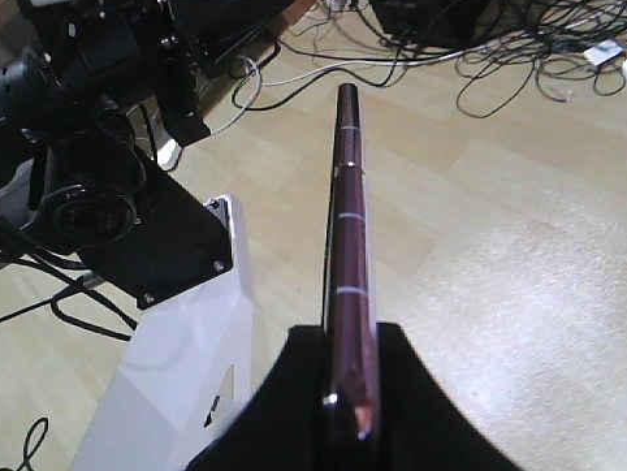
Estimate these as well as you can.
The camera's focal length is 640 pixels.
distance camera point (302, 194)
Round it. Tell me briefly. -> That's 164 cm.
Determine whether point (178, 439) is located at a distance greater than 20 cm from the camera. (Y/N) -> Y.
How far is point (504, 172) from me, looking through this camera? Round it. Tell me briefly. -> I'd estimate 143 cm.
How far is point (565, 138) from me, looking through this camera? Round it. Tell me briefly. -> Roughly 141 cm.
